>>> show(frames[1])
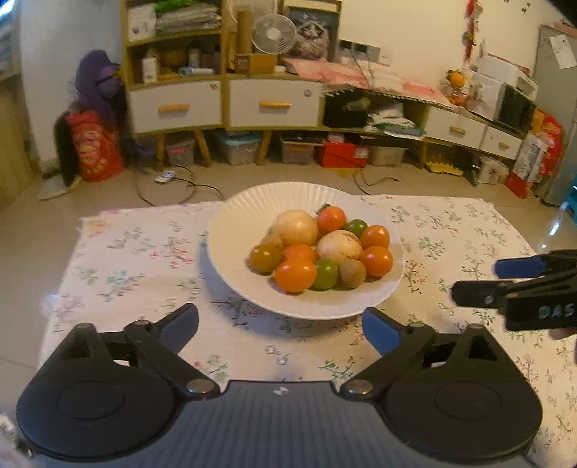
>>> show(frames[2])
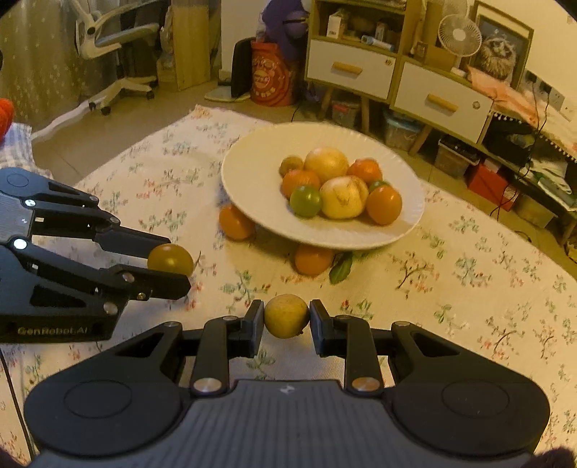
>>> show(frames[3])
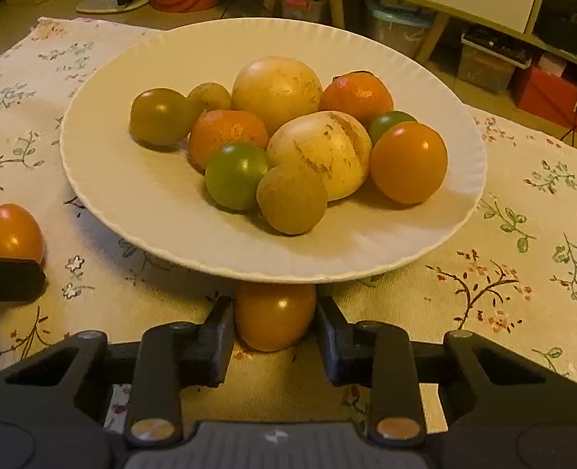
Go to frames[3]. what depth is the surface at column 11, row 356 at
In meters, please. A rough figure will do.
approximately 0.14 m
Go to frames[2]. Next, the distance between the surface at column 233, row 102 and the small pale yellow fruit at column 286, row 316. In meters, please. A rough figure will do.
approximately 1.41 m
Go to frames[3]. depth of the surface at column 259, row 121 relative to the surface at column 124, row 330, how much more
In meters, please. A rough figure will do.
approximately 0.04 m
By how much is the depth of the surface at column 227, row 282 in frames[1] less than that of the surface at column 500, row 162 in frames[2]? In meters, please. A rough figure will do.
0.52 m
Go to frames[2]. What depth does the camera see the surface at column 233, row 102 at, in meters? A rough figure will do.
approximately 1.26 m
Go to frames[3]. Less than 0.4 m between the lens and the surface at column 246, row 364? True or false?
true
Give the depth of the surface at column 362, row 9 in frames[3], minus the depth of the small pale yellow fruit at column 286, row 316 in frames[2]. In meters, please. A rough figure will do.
0.87 m
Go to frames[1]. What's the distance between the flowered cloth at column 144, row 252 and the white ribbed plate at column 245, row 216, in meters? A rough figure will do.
approximately 0.13 m
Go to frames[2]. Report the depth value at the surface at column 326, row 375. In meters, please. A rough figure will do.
approximately 0.17 m
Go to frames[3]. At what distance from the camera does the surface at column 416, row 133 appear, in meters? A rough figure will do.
approximately 0.16 m
